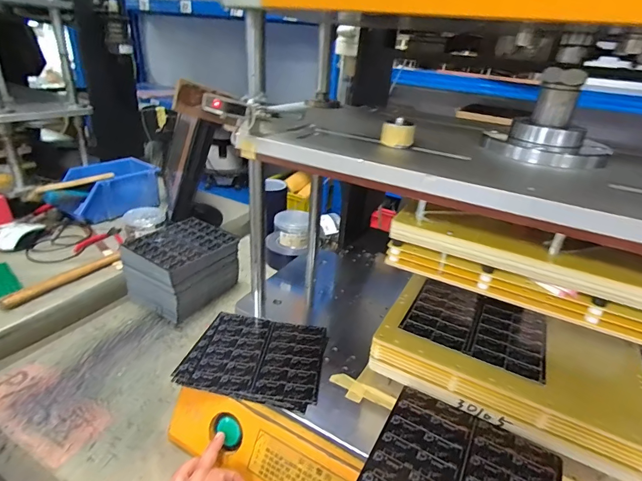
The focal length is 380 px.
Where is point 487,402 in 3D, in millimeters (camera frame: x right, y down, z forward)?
(183, 177, 413)

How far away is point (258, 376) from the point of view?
1.622 ft

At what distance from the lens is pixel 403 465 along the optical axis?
36.2 cm

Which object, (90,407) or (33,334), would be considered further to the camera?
(33,334)

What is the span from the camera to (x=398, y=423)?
40.0 cm

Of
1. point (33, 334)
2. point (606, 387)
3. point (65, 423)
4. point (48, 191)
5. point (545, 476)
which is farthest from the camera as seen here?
point (48, 191)

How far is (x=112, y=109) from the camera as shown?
1045 millimetres

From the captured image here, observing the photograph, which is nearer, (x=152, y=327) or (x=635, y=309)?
(x=635, y=309)

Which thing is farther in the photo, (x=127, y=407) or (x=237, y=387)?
(x=127, y=407)

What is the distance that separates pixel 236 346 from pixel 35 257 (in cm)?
55.7

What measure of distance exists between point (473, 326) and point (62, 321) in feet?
2.285

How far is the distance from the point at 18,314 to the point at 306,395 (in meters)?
0.536

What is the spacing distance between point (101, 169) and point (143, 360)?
0.576 m

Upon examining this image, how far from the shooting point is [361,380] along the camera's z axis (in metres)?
0.503

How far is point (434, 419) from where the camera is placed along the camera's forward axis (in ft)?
1.336

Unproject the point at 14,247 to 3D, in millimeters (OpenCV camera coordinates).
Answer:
(-639, 15, 806)

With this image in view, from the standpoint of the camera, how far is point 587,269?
1.087ft

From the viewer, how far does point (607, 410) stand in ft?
1.251

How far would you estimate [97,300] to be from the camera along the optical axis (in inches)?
29.39

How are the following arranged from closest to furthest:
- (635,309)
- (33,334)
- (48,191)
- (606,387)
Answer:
(635,309)
(606,387)
(33,334)
(48,191)

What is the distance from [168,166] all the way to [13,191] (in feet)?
1.124

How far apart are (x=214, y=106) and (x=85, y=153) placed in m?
0.859

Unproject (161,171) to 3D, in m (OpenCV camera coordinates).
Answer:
(-0.435, -0.188, 1.047)
